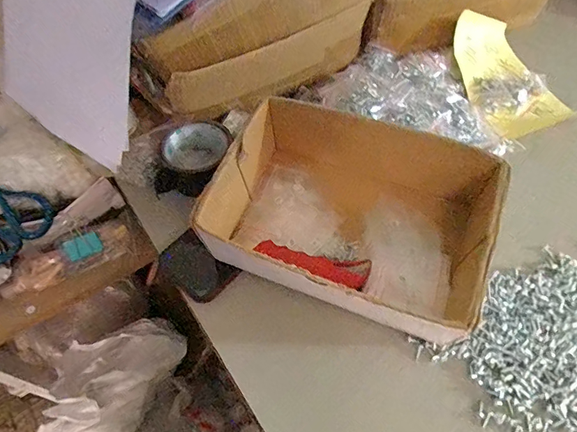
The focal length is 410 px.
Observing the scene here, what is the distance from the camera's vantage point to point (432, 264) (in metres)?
0.410

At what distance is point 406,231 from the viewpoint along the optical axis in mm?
431

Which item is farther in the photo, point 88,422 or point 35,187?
point 88,422

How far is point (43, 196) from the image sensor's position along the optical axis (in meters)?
0.537

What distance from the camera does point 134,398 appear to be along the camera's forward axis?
68.8 cm

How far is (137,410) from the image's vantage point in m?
0.685

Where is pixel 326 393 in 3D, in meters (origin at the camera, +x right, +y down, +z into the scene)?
(0.035, 0.166, 0.382)

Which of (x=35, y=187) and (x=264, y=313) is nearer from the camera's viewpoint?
(x=264, y=313)

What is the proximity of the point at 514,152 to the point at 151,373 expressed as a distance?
25.85 inches

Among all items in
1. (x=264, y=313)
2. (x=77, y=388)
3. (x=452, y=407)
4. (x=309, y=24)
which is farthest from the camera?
(x=77, y=388)

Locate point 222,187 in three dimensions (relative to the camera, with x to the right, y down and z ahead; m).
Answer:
(-0.065, -0.028, 0.398)

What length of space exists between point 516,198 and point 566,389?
8.66 inches

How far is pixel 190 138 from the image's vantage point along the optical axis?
21.41 inches

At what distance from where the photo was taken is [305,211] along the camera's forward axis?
0.456 metres

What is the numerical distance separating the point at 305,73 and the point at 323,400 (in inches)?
16.99

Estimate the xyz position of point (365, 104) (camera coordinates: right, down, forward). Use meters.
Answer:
(0.097, -0.140, 0.509)

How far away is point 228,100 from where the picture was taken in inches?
21.07

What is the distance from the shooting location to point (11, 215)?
533 millimetres

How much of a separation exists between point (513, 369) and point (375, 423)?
0.436 feet

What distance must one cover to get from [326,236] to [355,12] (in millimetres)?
319

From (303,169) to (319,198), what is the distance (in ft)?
0.134

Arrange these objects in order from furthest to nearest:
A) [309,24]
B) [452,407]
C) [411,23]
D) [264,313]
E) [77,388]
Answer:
[77,388], [411,23], [309,24], [264,313], [452,407]

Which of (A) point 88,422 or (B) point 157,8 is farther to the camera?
(A) point 88,422
